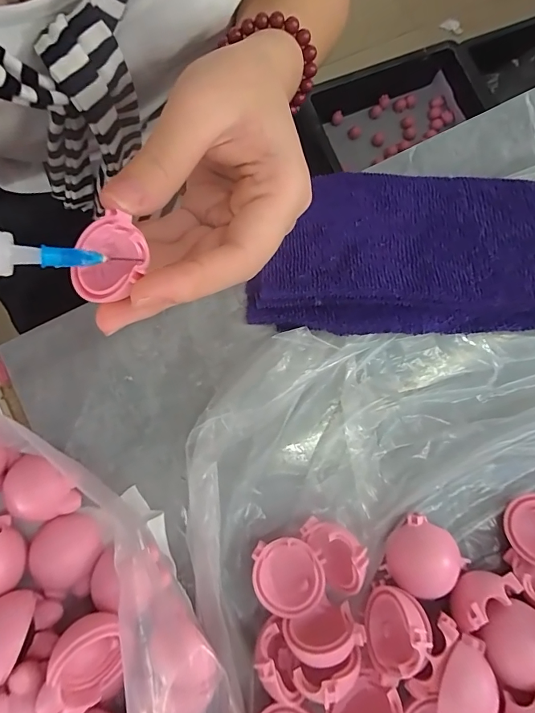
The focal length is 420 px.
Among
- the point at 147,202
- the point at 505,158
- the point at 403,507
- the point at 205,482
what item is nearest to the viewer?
the point at 147,202

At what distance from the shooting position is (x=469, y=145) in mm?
227

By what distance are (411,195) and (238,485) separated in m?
0.17

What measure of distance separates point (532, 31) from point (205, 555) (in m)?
1.45

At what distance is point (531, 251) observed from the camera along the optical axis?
0.20 m

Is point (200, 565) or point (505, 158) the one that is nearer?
point (200, 565)

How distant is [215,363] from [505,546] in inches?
6.29

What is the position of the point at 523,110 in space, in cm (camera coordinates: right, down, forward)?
(15.0, -14.4, 23.3)

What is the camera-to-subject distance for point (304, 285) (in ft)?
0.66

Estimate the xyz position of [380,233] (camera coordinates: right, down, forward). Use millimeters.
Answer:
(56, -62, 206)

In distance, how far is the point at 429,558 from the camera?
18.9cm

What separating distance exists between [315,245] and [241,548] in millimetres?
147

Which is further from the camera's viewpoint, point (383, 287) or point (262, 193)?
point (383, 287)

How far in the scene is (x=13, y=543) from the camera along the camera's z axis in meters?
0.18

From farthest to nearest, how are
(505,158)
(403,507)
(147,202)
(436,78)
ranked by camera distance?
(436,78) > (505,158) > (403,507) > (147,202)

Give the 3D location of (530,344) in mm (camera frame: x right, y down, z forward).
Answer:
(133, -7, 214)

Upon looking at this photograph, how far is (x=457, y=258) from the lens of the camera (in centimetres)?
20.2

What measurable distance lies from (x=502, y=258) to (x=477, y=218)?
0.03 meters

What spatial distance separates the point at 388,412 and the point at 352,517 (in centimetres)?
5.1

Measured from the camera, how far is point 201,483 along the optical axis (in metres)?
0.18

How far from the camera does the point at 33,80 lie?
18.8 centimetres

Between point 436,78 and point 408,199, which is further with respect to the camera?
point 436,78

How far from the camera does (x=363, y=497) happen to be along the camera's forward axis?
204 mm
